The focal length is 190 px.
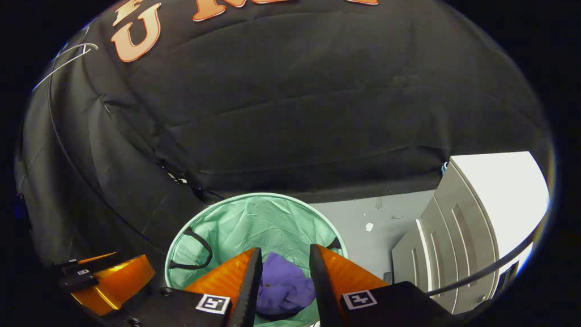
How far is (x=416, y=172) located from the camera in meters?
0.836

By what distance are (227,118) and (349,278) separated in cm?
70.7

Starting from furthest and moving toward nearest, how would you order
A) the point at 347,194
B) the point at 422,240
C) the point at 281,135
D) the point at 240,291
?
1. the point at 347,194
2. the point at 281,135
3. the point at 422,240
4. the point at 240,291

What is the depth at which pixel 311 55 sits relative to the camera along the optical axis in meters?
0.510

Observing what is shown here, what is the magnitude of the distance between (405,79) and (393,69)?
69mm

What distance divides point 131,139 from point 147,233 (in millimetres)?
545

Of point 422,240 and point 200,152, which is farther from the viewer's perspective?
point 200,152

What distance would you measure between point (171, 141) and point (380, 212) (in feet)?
3.893

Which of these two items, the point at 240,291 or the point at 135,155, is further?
the point at 135,155

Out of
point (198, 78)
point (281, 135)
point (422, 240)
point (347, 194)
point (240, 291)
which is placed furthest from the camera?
point (347, 194)

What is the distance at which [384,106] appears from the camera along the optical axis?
0.625 metres

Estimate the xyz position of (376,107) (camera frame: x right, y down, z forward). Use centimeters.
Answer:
(34.1, -25.2, 63.2)

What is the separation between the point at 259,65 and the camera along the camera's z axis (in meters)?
0.533

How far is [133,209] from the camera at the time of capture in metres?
0.579

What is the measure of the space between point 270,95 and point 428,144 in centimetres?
79.0

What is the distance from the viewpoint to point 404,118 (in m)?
0.649

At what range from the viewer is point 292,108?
65.1 centimetres

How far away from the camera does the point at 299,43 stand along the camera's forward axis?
0.482 meters

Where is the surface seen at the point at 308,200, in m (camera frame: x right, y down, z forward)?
(0.111, 0.258, 1.084)

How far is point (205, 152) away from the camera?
77.8cm

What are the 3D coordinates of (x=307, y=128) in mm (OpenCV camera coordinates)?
(67, -156, 709)

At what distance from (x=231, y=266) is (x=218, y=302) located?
0.049 meters

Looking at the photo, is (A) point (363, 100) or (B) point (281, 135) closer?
(A) point (363, 100)
